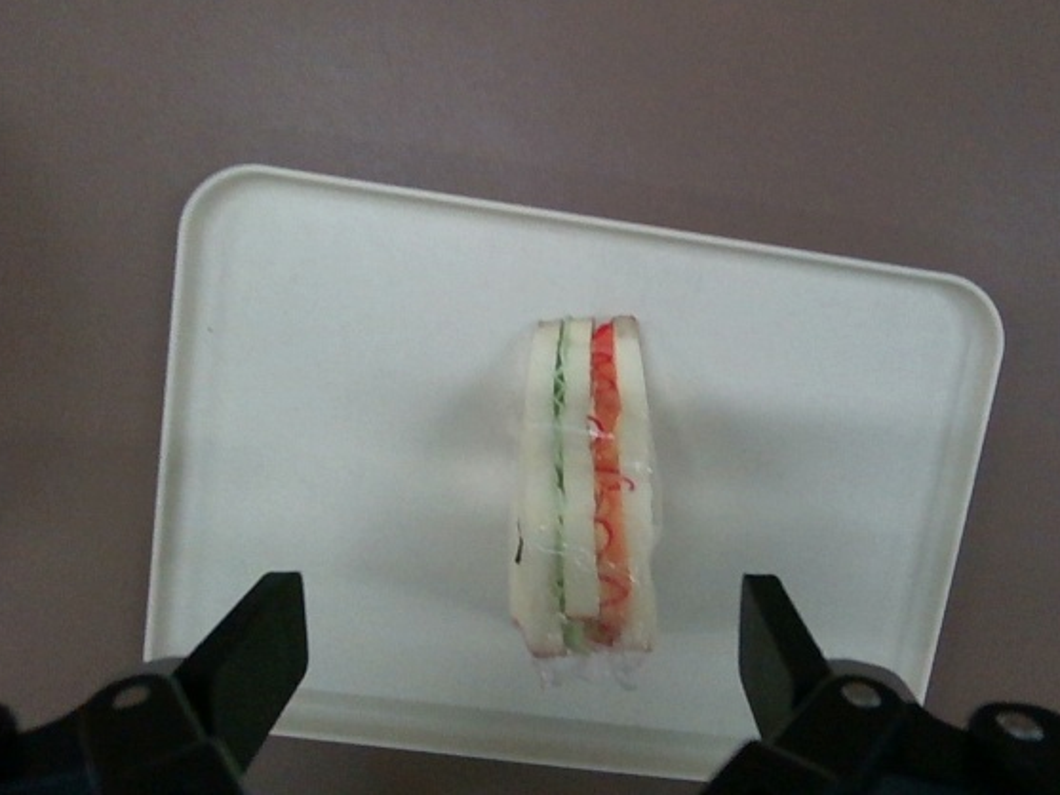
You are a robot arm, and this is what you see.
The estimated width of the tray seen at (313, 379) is 27.3 centimeters.
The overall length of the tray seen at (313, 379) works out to 39.0 centimeters.
